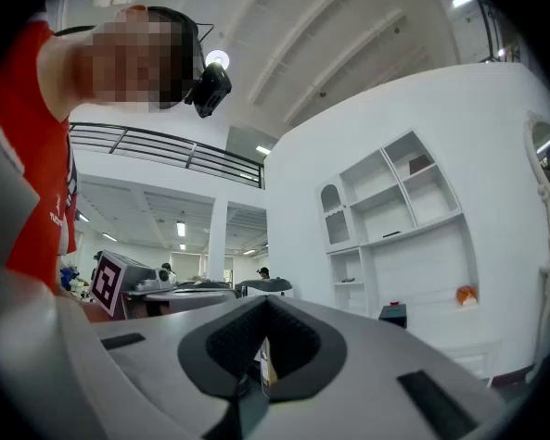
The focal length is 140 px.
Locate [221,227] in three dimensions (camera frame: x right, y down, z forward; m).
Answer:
(-0.789, 0.108, 1.966)

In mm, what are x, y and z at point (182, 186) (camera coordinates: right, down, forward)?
(-1403, -512, 1857)

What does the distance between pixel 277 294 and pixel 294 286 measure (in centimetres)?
41.6

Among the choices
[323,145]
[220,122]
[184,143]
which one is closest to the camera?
[323,145]

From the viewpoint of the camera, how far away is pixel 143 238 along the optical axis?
399.3 cm

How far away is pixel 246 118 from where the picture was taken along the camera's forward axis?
3563mm

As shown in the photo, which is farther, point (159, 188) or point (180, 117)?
point (180, 117)

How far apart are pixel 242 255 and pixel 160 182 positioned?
541.8 centimetres

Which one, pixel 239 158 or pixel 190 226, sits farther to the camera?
pixel 190 226

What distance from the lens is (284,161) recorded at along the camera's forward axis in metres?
2.353

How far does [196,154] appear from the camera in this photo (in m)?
2.358

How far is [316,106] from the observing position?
376.9cm

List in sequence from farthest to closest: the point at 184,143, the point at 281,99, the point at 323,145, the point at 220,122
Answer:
1. the point at 281,99
2. the point at 220,122
3. the point at 184,143
4. the point at 323,145

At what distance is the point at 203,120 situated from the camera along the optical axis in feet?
9.500

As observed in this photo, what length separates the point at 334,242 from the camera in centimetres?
104.1

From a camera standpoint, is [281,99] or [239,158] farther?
[281,99]

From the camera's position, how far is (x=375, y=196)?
85.8cm

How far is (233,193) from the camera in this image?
226.8cm

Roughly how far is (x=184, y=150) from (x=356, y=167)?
2852 mm

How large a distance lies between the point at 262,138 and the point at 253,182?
5.961 feet

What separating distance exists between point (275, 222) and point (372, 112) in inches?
76.65

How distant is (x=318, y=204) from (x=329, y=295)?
0.893m

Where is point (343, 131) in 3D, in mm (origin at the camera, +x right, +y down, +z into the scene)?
(795, -1027, 1374)
